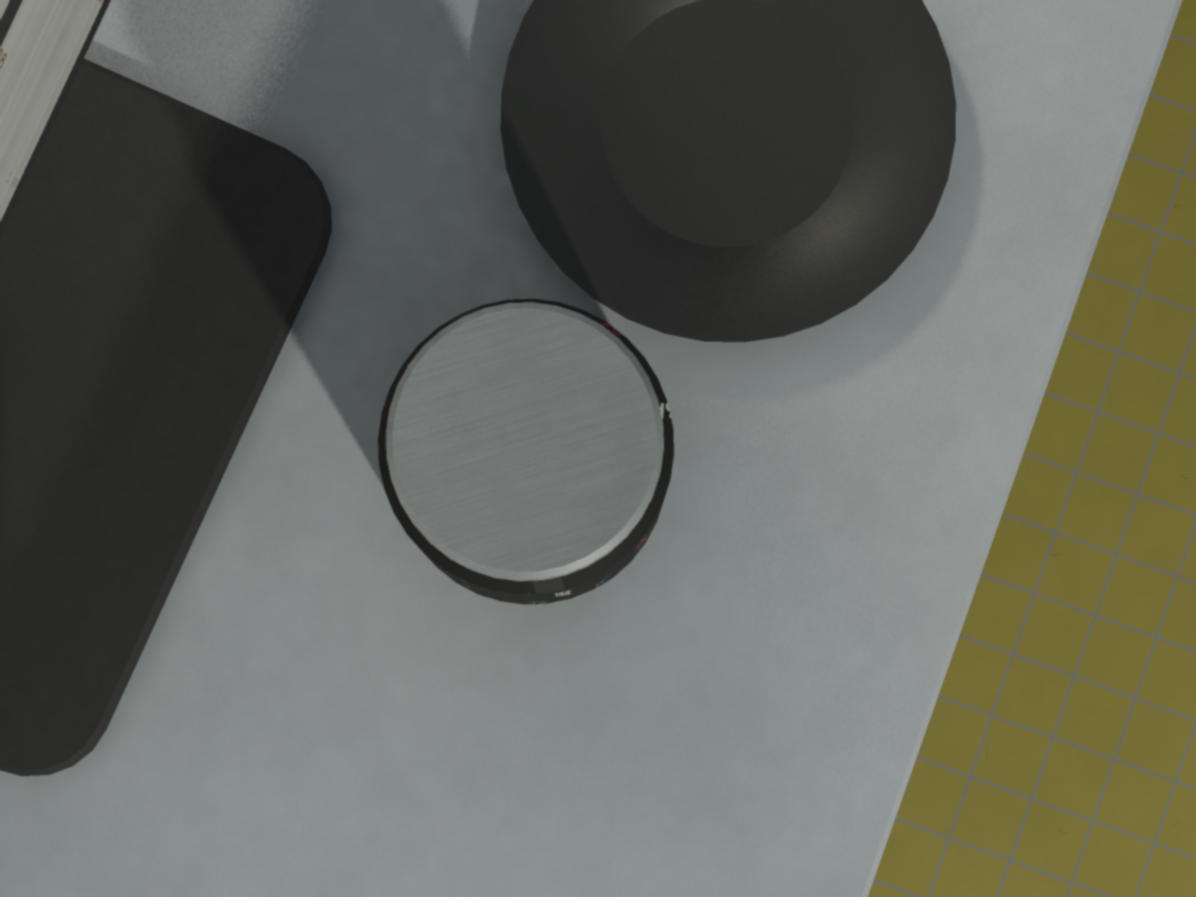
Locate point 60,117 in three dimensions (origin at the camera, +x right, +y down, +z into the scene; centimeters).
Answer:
(-17.4, -10.7, 107.7)

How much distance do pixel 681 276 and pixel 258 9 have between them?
6.49 inches

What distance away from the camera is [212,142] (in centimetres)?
107.7

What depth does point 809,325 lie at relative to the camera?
1067 mm

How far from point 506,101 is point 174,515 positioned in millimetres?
171

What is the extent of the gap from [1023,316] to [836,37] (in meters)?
0.109

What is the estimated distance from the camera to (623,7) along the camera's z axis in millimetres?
1082

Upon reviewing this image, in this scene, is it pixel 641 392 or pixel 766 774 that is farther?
pixel 766 774

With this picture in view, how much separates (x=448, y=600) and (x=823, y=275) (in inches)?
6.30

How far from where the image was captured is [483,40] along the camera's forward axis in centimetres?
109.0

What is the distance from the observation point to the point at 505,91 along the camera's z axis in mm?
1073

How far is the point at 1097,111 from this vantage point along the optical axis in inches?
42.84

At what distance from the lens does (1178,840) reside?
72.75 inches

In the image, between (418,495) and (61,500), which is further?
(61,500)

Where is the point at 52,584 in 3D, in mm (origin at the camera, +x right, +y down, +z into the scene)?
(-175, 44, 1064)

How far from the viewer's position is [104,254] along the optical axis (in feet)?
3.521
